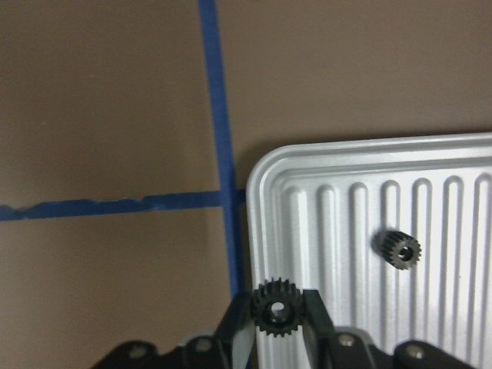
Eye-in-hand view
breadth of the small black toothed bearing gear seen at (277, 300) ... 20 mm
